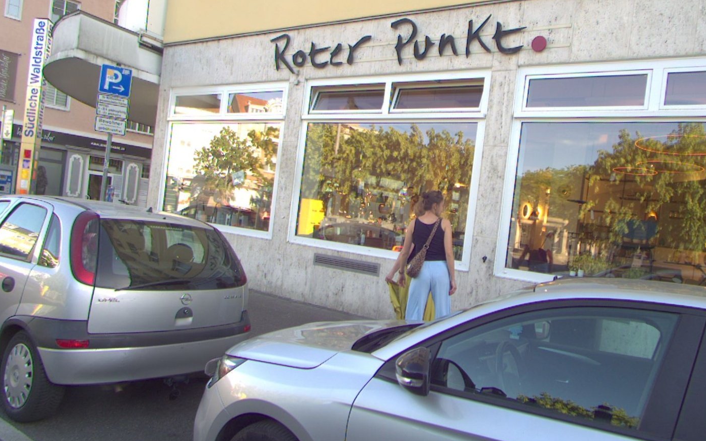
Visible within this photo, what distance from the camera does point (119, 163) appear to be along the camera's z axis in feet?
88.8

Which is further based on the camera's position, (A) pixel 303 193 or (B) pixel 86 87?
(B) pixel 86 87

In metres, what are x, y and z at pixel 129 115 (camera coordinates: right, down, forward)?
(-3.32, -1.51, 7.98)

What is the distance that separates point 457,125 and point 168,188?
20.5ft

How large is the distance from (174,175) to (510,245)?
7.27 m

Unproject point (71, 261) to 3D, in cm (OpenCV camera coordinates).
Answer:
(-176, 26, 337)

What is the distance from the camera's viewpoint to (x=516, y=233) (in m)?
6.42

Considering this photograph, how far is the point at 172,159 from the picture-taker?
10.7m

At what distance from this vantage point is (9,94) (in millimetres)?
24255

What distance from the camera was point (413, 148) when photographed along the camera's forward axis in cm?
1660

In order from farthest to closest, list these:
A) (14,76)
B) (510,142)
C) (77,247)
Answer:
(14,76) > (510,142) > (77,247)

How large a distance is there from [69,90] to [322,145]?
25.7 ft

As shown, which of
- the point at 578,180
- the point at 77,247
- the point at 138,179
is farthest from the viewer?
the point at 138,179

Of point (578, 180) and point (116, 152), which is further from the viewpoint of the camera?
point (116, 152)

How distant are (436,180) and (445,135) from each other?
1.15 meters

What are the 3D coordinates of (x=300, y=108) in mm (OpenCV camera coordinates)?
(-834, -1762, 8421)

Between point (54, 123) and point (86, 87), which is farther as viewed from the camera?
point (54, 123)

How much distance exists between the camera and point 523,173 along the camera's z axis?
641 cm

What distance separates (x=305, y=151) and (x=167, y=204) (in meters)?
3.82

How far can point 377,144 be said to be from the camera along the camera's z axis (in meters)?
16.8

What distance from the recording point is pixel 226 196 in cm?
990

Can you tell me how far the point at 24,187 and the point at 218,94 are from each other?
10.5 meters

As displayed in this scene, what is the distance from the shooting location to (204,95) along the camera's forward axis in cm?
998
